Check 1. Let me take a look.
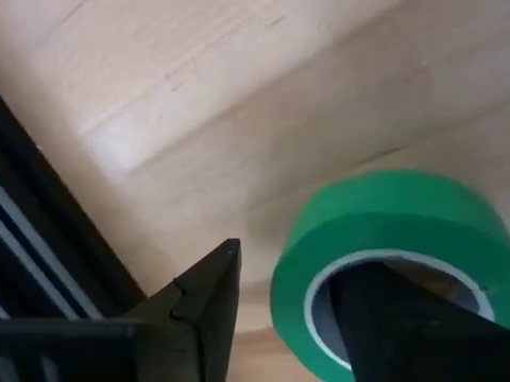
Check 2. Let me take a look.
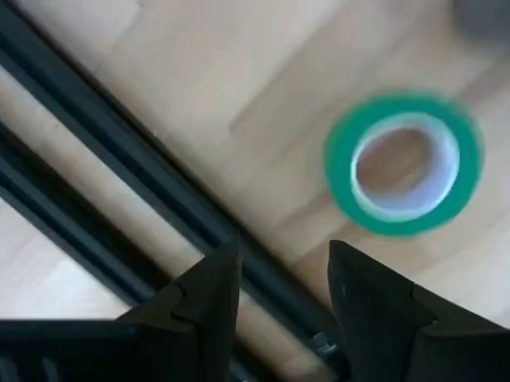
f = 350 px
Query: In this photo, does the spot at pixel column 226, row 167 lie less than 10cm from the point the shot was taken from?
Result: No
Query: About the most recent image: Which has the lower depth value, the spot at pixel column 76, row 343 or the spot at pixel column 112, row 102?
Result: spot at pixel column 76, row 343
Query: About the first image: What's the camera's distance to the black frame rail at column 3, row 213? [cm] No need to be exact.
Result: 13
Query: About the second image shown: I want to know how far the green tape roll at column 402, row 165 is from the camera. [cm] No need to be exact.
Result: 17
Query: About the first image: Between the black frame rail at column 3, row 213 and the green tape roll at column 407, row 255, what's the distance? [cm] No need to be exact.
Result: 14
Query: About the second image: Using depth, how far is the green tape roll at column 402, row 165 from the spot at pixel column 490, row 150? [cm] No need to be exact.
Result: 4
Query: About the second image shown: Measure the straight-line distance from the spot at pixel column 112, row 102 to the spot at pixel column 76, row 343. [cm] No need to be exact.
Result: 15
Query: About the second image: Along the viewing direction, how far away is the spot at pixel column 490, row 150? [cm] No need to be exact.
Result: 16
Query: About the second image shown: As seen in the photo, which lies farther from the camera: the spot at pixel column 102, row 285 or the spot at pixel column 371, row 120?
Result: spot at pixel column 102, row 285
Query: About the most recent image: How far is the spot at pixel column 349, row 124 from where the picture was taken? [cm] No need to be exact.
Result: 15
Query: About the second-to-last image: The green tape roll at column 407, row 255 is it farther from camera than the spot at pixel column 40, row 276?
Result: No
